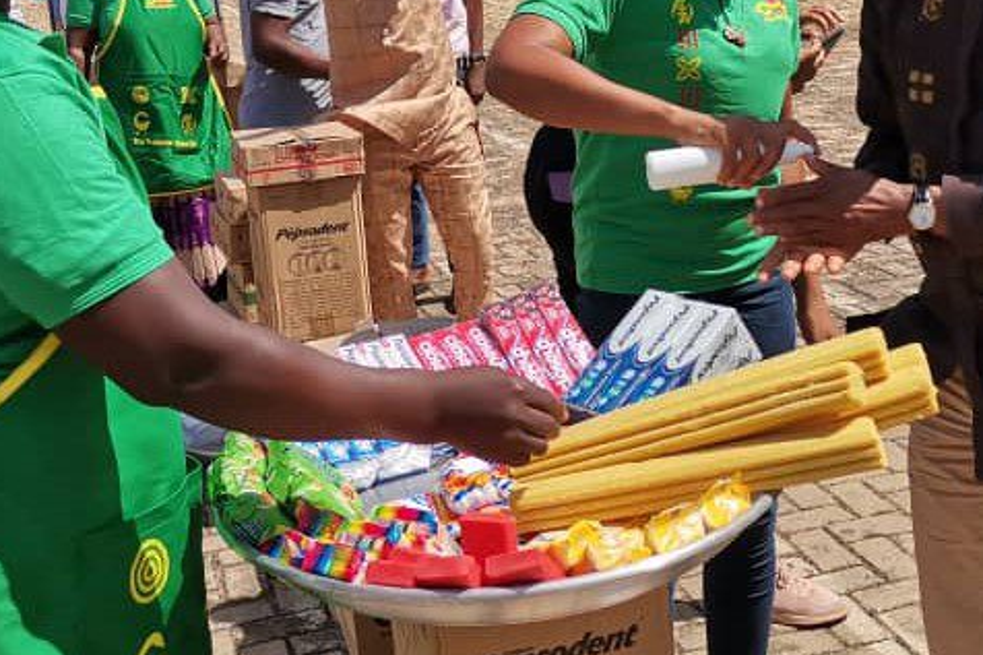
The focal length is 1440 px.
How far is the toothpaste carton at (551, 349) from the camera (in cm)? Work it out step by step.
Opposite edges: (523, 298), (575, 381)
Physical size ≈ 16.6 cm
Size in the image = √((575 - 523)² + (381 - 298)²) = 98 px
Distance = focal length · physical size / size in the image = 1440 · 16.6 / 98 = 243.9 cm
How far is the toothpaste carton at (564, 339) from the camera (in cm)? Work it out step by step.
Opposite edges: (552, 288), (552, 391)
Physical size ≈ 17.7 cm
Size in the image = 391 - 288 = 103 px
Distance = focal length · physical size / size in the image = 1440 · 17.7 / 103 = 247.5 cm
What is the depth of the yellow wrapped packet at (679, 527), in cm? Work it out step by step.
Opposite edges: (646, 538), (702, 520)
Physical size ≈ 7.4 cm
Size in the image = √((702 - 646)² + (538 - 520)²) = 59 px
Distance = focal length · physical size / size in the image = 1440 · 7.4 / 59 = 180.6 cm
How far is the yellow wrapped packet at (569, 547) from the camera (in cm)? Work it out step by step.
Opposite edges: (535, 541), (600, 541)
Physical size ≈ 8.0 cm
Size in the image = 600 - 535 = 65 px
Distance = focal length · physical size / size in the image = 1440 · 8.0 / 65 = 177.2 cm
